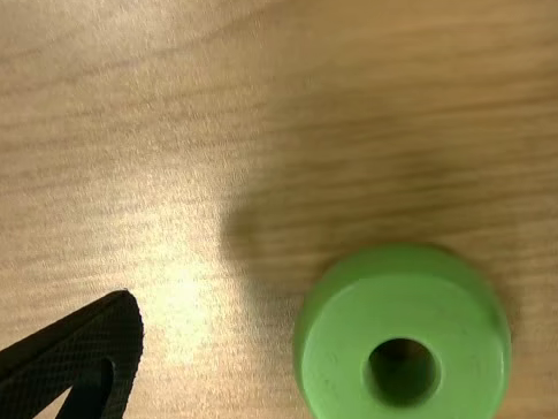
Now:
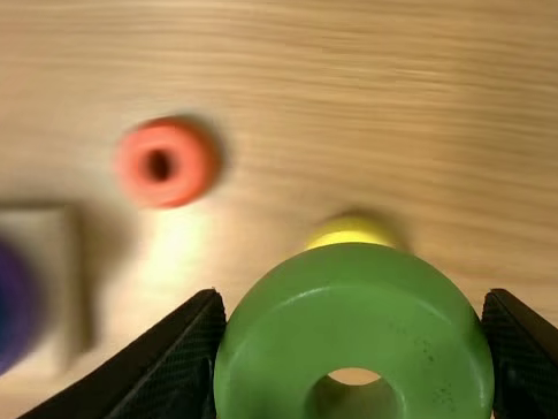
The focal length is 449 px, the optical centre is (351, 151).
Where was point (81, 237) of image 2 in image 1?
out of view
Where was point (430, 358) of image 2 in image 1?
moved
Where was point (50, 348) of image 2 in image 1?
out of view
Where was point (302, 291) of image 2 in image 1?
moved
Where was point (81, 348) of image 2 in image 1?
out of view
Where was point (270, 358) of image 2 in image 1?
moved
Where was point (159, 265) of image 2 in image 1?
out of view
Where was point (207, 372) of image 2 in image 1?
on the gripper
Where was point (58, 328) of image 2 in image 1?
out of view
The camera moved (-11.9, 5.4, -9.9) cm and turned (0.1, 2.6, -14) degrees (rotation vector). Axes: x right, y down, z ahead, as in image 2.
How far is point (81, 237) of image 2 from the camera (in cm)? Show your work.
In image 1: out of view, so can't triangulate
Estimated depth ≈ 23.2 cm
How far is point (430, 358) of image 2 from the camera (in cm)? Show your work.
In image 1: it moved, so can't triangulate
Estimated depth ≈ 7.6 cm
